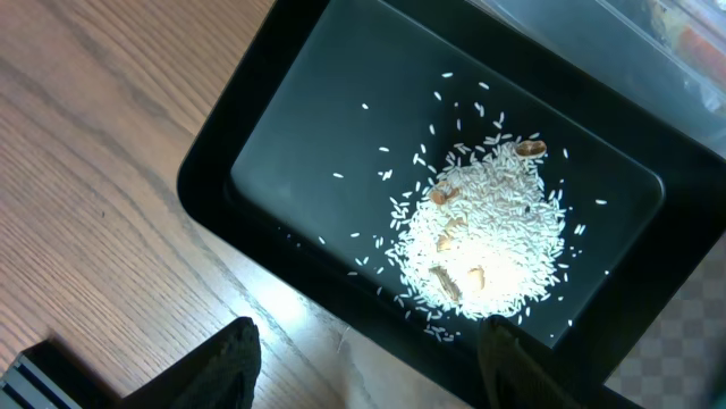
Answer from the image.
From the viewpoint of this photo, the black tray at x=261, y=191 is 25 cm away.
For the fingers to line up with the black tray, the hand should shift 7 cm to the left.
